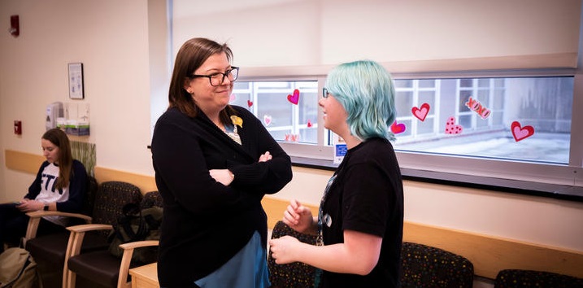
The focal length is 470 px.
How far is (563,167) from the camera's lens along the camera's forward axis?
7.12 ft

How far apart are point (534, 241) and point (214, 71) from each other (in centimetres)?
158

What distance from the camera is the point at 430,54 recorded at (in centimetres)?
252

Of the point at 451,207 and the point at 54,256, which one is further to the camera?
the point at 54,256

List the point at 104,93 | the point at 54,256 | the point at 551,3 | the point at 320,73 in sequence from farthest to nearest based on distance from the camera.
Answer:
the point at 104,93 > the point at 54,256 > the point at 320,73 > the point at 551,3

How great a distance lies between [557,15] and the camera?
2.13m

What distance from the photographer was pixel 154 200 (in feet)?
11.6

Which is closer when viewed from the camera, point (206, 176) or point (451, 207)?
point (206, 176)

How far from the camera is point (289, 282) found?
262 cm

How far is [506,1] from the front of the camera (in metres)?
2.26

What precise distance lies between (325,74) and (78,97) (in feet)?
9.05

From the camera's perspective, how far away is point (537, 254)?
206cm

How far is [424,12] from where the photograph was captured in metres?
2.52

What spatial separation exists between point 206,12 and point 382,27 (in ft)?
5.07

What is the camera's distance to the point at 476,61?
235cm

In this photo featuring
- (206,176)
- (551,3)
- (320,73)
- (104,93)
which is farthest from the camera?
(104,93)

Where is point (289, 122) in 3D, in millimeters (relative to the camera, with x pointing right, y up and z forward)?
(-17, 150, 3289)

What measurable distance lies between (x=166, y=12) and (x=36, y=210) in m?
1.92

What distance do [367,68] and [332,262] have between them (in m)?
0.54

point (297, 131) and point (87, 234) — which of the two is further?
point (87, 234)

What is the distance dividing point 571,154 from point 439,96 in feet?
2.28

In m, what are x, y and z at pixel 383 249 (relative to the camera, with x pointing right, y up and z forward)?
(0.25, -0.29, 1.31)

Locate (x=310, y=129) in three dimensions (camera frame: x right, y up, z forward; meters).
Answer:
(0.13, 0.10, 3.19)
